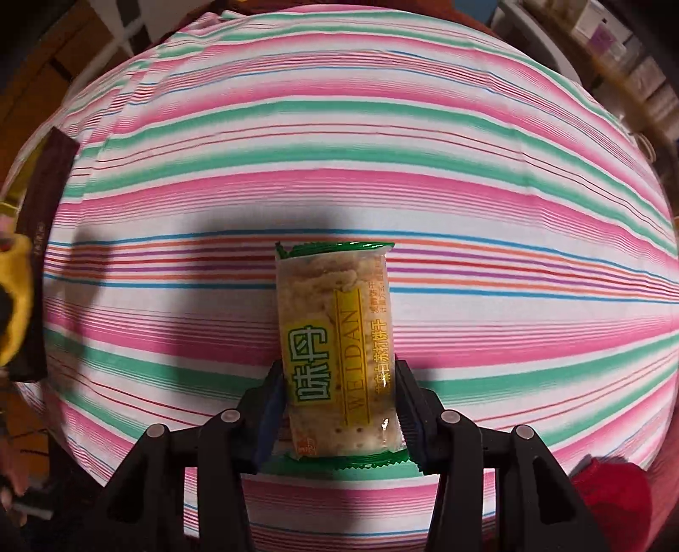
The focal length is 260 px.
What distance is the point at (355, 379) from the camera at?
(A) 0.152 metres
(B) 0.101 metres
(B) 0.101 metres
What distance is the point at (147, 119) from the camera at?
(A) 0.148 metres
(B) 0.445 metres
(C) 0.774 metres
(D) 0.257 metres
(A) 0.148 metres
What distance is the point at (472, 155) from the camera at?
(A) 0.050 metres
(B) 0.083 metres
(C) 0.226 metres
(D) 0.137 metres
(D) 0.137 metres
What distance is the point at (173, 347) from the camera at?
(A) 0.184 metres
(B) 0.128 metres
(B) 0.128 metres
What distance is the point at (237, 122) from the camera at?
(A) 0.292 metres
(B) 0.068 metres
(C) 0.603 metres
(D) 0.141 metres
(D) 0.141 metres
What distance is the point at (338, 377) from the camera at?
(A) 0.101 metres
(B) 0.046 metres
(A) 0.101 metres
What's the camera's distance to the point at (366, 182)?
(A) 0.136 metres
(B) 0.073 metres
(A) 0.136 metres
